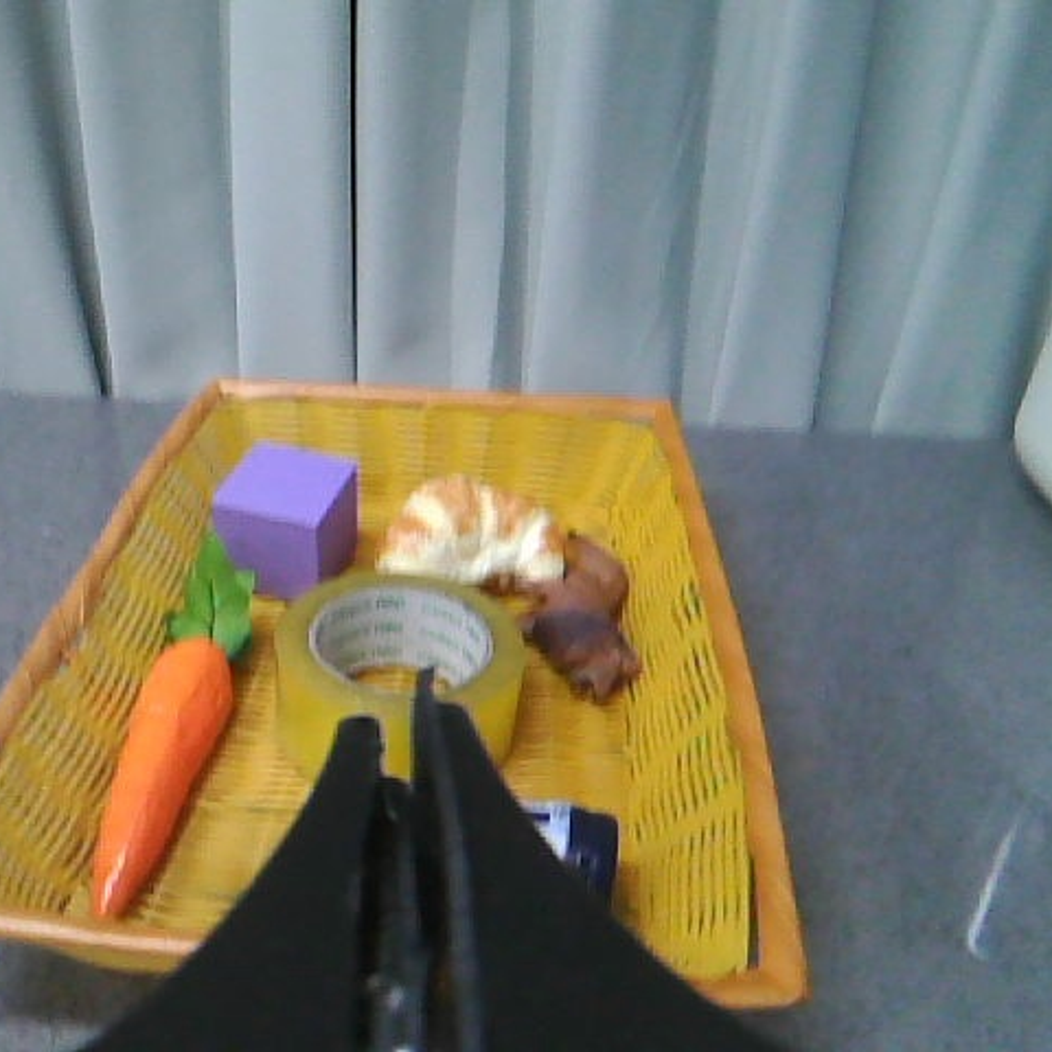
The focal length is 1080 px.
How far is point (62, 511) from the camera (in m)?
0.677
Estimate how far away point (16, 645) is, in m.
0.562
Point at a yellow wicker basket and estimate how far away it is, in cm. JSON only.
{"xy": [20, 724], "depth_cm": 42.6}
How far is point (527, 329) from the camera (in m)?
0.780
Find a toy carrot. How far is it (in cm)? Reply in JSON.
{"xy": [163, 757], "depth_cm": 44.2}
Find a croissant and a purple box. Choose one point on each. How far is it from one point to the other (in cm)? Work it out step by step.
Croissant: at (470, 533), depth: about 55.7 cm
Purple box: at (286, 516), depth: about 53.6 cm
Gap in the image plane: about 9.4 cm
Depth gap = 55.7 - 53.6 = 2.1 cm
Straight-line distance = sqrt(gap in the image plane^2 + depth gap^2) = sqrt(9.4^2 + 2.1^2) = 9.6 cm
